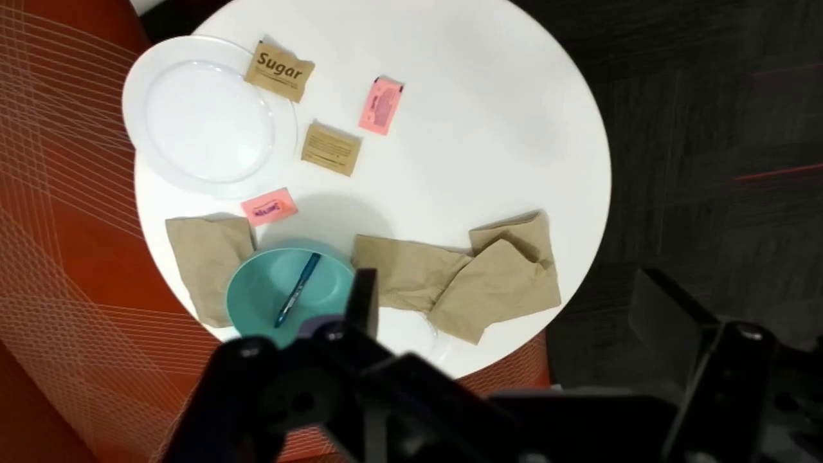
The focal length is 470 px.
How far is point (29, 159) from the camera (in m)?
0.789
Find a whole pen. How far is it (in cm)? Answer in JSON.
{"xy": [298, 290], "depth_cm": 63.5}
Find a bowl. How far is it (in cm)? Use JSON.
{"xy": [247, 283], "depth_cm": 60.5}
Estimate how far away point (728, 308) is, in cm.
172.4
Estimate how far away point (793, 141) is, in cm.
142.3
